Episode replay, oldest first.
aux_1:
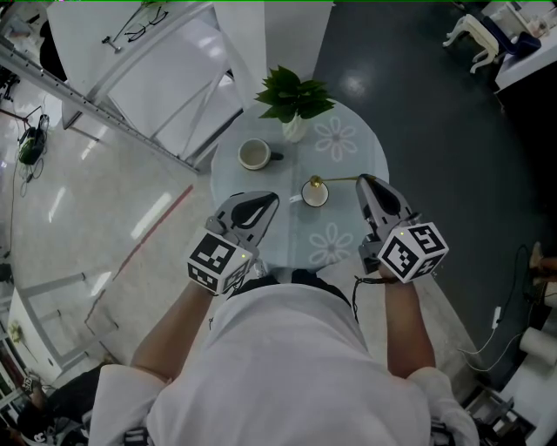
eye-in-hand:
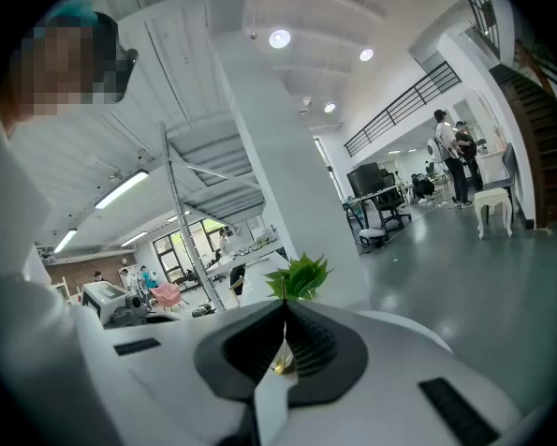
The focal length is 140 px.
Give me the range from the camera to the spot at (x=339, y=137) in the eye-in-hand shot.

Around 5.7 m

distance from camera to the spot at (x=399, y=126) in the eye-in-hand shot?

Around 3.2 m

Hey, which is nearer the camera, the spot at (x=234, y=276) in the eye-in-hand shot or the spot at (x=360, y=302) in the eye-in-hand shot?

The spot at (x=360, y=302) in the eye-in-hand shot

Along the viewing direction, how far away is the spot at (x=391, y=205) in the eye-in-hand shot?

Around 2.1 m

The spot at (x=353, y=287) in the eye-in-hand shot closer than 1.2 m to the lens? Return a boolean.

True

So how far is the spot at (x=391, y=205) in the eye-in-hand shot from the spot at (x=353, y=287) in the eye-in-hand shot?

Around 2.5 m

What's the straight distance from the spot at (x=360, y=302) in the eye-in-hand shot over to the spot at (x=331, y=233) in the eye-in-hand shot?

Around 0.3 m

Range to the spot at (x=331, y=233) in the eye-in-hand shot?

Around 0.5 m

